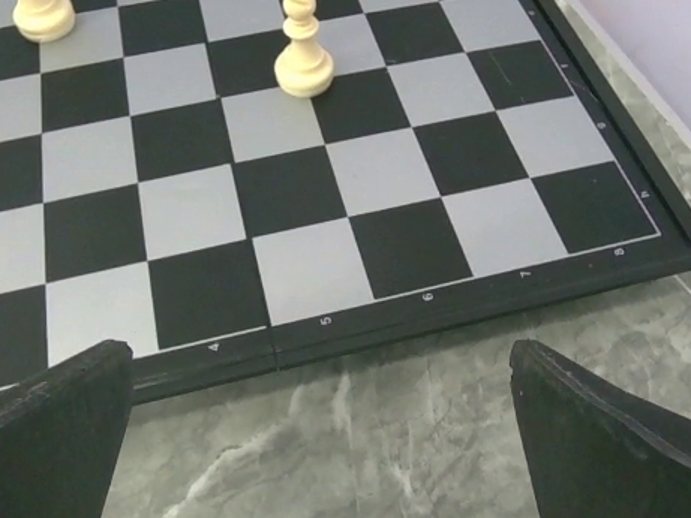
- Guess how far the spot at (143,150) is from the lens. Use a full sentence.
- The z-distance from the camera to the spot at (143,150) is 26 centimeters.
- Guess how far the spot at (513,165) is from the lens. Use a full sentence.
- The z-distance from the camera to the spot at (513,165) is 25 centimeters.
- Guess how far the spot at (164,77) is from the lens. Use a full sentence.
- The z-distance from the camera to the spot at (164,77) is 28 centimeters.
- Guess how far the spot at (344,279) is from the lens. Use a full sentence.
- The z-distance from the camera to the spot at (344,279) is 22 centimeters.
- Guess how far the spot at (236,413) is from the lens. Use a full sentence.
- The z-distance from the camera to the spot at (236,413) is 22 centimeters.
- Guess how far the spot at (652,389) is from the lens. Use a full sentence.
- The z-distance from the camera to the spot at (652,389) is 22 centimeters.
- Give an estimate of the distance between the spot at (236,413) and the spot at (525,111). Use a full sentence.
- Taking depth into account, the spot at (236,413) and the spot at (525,111) are 16 centimeters apart.
